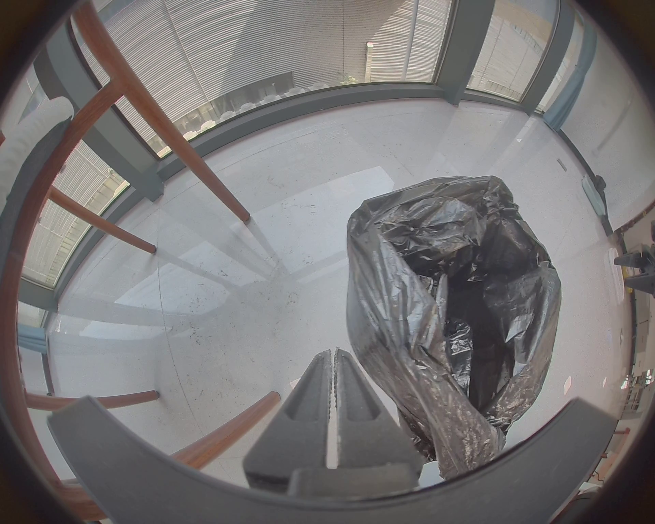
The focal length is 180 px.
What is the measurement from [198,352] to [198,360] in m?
0.02

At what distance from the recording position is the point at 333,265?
1.244ft

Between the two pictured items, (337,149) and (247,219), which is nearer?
(247,219)

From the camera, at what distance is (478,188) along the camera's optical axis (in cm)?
12.2

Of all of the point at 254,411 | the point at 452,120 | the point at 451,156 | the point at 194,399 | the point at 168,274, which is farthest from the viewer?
the point at 452,120

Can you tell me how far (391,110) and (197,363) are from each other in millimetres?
1062

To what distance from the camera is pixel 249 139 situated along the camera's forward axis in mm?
534

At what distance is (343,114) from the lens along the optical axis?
55.8cm

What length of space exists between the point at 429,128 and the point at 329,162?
1.520 ft

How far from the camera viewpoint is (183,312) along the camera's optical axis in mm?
358

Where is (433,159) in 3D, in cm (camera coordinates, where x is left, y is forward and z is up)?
(-34.6, 47.0, 33.2)

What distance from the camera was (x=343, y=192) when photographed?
0.44 m

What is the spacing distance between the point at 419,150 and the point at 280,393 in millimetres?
771

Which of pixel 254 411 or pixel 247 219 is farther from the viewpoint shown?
pixel 247 219

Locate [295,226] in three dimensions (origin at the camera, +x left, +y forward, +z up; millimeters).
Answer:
(72, 411, 85)

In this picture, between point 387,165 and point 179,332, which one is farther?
point 387,165

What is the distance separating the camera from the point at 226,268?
0.39m

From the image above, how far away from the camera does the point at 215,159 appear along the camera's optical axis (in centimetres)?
51.3

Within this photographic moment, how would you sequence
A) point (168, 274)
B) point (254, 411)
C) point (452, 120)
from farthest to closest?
point (452, 120)
point (168, 274)
point (254, 411)

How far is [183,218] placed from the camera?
0.44 metres

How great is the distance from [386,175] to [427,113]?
512 millimetres

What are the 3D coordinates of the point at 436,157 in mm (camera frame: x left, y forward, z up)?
(-362, 474, 345)

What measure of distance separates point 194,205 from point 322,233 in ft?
1.36
